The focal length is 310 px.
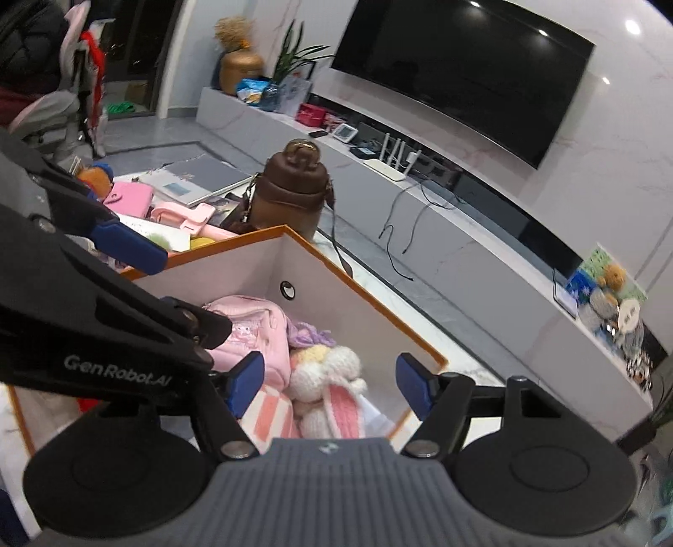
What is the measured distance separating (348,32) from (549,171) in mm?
1239

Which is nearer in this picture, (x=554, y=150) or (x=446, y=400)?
(x=446, y=400)

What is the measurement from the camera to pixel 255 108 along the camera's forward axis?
171.1 centimetres

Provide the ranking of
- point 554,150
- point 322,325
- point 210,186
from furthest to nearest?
point 554,150, point 210,186, point 322,325

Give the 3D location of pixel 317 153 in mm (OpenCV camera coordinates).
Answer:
(-23, -192, 439)

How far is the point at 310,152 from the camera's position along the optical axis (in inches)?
16.82

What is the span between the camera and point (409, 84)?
1254mm

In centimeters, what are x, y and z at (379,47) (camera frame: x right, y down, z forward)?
(23.4, -119.0, 124.9)

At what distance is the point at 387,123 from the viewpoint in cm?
150.6

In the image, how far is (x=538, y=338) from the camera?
3.666 feet

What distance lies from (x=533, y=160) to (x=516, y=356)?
2.782ft

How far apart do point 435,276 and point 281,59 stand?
153.8 cm

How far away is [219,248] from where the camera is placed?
279 mm

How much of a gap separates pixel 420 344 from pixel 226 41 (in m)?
2.403

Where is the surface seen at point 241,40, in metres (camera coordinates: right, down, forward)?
(-0.653, -1.745, 1.690)

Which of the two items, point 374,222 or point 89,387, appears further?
point 374,222

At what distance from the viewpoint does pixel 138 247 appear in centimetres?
14.0

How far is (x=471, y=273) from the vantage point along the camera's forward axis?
1242mm

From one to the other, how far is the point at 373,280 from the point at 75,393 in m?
0.498

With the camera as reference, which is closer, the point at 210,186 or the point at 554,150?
the point at 210,186

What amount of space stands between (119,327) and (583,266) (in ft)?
5.180

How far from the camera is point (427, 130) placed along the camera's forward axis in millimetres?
1391

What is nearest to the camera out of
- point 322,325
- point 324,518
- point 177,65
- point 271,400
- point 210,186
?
point 324,518
